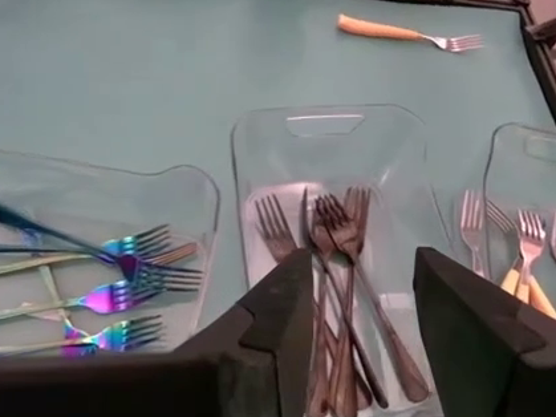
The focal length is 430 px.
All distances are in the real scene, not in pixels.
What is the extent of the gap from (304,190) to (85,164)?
0.219 meters

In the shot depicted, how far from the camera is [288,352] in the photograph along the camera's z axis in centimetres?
7.5

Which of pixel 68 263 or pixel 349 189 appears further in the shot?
pixel 349 189

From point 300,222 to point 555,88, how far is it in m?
0.405

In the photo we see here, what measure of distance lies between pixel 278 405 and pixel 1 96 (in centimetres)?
52.1

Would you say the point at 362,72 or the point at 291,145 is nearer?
the point at 291,145

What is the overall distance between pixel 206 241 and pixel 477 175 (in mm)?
312

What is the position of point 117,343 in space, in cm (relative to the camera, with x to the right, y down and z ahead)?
(-13.0, 11.0, 36.6)

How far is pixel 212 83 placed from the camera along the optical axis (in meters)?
0.512

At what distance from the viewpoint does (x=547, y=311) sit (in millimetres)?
394

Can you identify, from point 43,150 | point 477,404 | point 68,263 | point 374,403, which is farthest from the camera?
point 43,150

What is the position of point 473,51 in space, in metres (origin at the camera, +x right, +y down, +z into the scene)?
(0.274, -0.221, 0.580)

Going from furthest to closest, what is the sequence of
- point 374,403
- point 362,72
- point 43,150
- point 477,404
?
point 362,72
point 43,150
point 374,403
point 477,404

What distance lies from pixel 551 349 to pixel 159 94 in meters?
0.493

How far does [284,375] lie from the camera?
0.072 m

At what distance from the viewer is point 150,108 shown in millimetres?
487

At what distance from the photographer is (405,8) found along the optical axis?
1.996ft

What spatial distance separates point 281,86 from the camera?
1.700 feet

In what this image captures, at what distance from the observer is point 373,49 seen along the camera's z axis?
0.564 m

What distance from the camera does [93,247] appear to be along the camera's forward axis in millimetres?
402

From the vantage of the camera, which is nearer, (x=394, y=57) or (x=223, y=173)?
(x=223, y=173)

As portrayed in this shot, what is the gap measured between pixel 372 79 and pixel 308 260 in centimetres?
48.3

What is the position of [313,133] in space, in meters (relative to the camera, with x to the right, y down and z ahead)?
(0.034, -0.070, 0.406)
